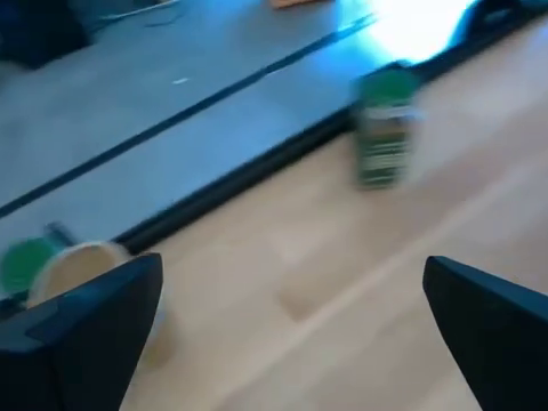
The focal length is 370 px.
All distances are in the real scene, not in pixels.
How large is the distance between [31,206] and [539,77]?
1.722m

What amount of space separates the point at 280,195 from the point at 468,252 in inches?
7.11

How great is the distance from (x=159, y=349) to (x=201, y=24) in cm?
244.0

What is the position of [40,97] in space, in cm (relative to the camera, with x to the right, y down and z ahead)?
(-133.6, -61.7, 202.1)

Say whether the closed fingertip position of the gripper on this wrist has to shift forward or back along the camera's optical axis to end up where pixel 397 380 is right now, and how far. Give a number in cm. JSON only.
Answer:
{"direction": "forward", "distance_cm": 16.6}

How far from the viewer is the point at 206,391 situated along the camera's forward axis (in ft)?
0.916

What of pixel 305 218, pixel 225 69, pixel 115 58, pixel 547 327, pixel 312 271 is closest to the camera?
pixel 547 327

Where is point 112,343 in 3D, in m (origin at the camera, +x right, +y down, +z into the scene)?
(-0.039, 0.033, 0.086)

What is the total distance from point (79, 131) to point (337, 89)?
1301 mm

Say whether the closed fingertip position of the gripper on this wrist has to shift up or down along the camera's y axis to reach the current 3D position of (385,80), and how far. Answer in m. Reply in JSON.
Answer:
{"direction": "up", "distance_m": 0.125}

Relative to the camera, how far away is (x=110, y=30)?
7.898 feet

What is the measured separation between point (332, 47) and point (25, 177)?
1698mm

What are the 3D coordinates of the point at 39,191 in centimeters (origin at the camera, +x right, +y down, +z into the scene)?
(-103.9, -6.3, 156.2)

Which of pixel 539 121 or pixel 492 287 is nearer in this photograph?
pixel 492 287

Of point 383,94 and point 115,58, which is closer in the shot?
point 383,94

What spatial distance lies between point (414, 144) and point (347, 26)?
204.8 centimetres

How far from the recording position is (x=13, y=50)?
2.140m

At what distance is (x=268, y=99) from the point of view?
1.815 metres

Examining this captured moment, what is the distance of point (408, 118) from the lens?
0.312 m

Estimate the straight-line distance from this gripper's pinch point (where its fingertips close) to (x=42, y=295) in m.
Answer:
0.185

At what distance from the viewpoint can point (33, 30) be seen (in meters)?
2.123

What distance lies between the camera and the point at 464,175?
15.15 inches

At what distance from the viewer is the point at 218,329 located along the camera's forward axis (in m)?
0.308

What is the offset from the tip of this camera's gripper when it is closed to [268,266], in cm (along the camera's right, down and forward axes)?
(-0.8, 3.6, 23.0)

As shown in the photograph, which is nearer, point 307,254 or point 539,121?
point 307,254

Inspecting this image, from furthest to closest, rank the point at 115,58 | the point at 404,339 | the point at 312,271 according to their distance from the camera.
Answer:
the point at 115,58
the point at 312,271
the point at 404,339

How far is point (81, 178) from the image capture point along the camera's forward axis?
1.590 m
